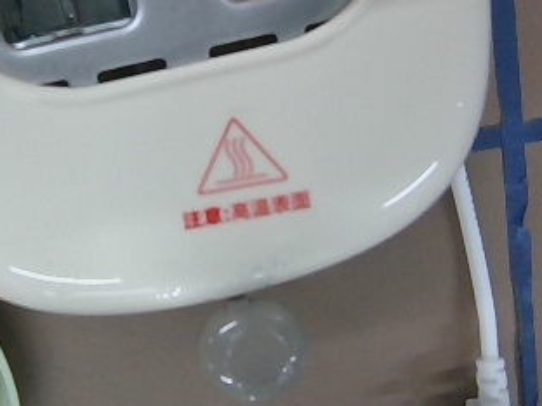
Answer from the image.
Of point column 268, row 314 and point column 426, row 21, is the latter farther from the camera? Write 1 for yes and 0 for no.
0
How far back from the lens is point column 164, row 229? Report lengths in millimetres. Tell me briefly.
Somewhere near 155 mm.
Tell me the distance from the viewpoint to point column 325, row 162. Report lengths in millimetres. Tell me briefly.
Maybe 159 mm.
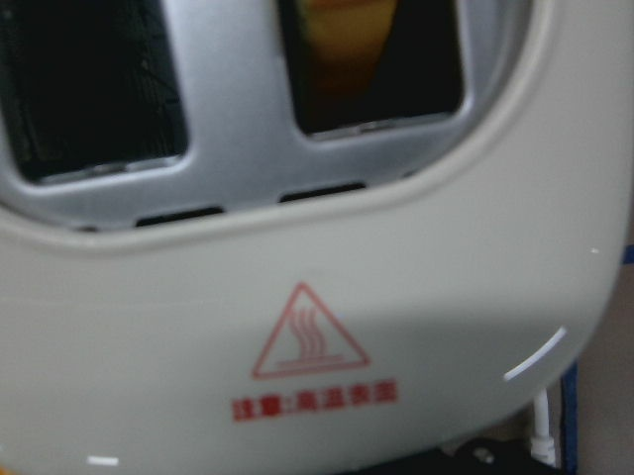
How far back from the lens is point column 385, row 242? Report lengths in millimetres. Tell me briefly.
Somewhere near 69 mm.
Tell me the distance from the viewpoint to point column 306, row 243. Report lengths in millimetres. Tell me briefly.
Maybe 68 mm.
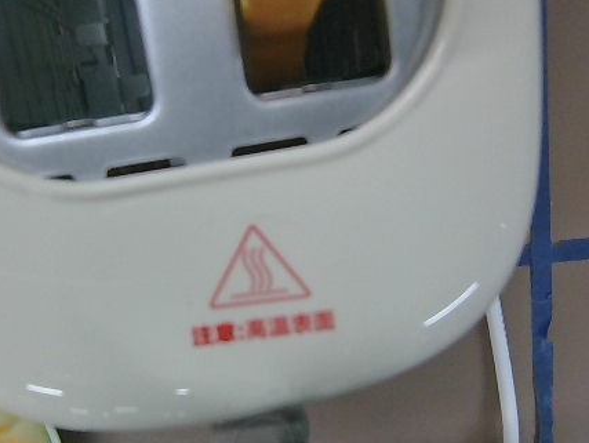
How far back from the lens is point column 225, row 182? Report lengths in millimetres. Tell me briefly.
Somewhere near 110 mm.
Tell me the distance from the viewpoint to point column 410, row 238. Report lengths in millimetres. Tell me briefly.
Maybe 115 mm.
